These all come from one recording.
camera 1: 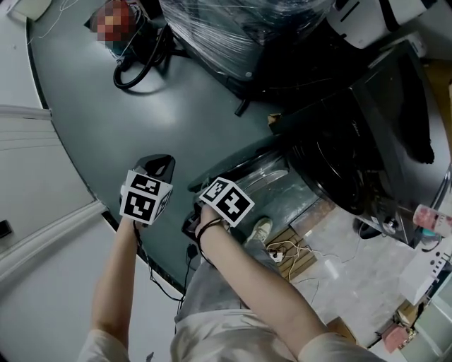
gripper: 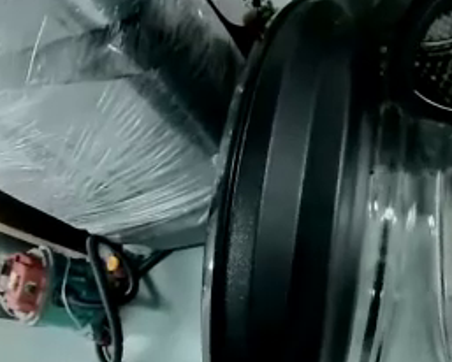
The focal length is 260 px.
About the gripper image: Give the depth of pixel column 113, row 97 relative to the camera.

approximately 47.9cm

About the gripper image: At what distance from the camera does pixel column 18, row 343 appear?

approximately 135.6cm

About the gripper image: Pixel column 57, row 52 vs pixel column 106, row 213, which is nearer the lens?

pixel column 57, row 52

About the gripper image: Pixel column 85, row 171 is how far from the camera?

approximately 59.6cm

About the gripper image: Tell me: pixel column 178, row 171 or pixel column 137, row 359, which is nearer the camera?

pixel column 178, row 171

